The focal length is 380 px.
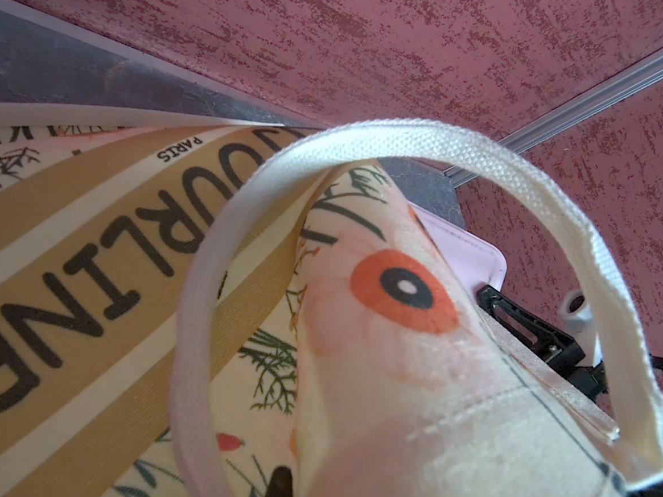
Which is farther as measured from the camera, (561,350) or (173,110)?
(173,110)

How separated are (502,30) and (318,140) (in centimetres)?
48.2

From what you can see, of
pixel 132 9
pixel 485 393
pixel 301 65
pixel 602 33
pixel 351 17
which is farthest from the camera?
pixel 602 33

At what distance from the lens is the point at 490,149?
129mm

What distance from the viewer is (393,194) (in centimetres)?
14.7

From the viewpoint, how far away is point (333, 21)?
421mm

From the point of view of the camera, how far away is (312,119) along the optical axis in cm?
55.7

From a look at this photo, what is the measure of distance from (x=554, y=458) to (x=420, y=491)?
0.029 m

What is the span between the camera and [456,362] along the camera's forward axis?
8.7 centimetres

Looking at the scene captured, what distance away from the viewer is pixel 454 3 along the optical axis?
443mm

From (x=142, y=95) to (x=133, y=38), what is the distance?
6.4cm

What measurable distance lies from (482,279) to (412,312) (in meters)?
0.269

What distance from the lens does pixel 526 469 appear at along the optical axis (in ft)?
0.238

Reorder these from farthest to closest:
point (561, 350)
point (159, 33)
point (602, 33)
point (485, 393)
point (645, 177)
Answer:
point (645, 177), point (602, 33), point (159, 33), point (561, 350), point (485, 393)

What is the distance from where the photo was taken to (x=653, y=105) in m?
0.688

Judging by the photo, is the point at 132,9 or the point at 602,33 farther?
the point at 602,33

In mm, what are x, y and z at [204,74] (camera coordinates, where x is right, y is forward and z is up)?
(-148, 442, 187)

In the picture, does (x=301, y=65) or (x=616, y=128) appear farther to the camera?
(x=616, y=128)

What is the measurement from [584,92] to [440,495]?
83.3 centimetres

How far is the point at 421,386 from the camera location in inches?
3.24

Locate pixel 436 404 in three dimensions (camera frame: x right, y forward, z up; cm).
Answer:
(2.1, 7.9, -3.0)

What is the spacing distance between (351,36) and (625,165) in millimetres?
556

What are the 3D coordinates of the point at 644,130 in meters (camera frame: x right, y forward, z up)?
(0.524, 0.695, 0.184)
